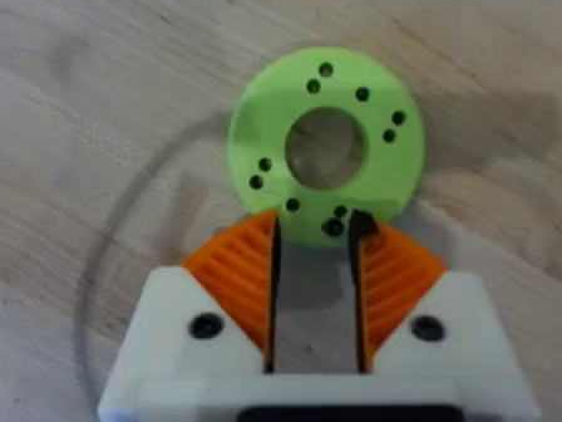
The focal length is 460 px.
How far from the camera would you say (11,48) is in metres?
0.214

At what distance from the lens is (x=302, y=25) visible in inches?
8.31

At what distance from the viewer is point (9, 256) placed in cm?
22.8

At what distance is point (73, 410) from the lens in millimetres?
238

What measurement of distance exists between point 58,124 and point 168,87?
0.178ft

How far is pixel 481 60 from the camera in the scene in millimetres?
212

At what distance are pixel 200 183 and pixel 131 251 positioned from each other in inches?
1.86

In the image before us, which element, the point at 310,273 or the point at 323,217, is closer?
the point at 323,217

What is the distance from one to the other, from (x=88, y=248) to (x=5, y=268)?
41 millimetres

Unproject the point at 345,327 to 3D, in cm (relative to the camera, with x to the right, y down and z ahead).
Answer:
(3.3, 5.9, 23.1)

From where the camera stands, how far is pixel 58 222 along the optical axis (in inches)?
8.86

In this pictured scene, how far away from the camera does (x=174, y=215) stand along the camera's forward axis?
22.4cm

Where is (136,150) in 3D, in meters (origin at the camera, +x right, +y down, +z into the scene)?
(-0.068, -0.029, 0.220)

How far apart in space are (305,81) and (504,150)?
10.5cm

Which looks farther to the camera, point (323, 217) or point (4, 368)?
point (4, 368)

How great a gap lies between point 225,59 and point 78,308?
0.458ft

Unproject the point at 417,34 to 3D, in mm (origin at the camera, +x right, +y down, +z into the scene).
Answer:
(64, -83, 211)

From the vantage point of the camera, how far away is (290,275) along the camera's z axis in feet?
0.748

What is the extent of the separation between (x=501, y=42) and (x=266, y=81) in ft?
0.374

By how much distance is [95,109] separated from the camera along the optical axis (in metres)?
0.218
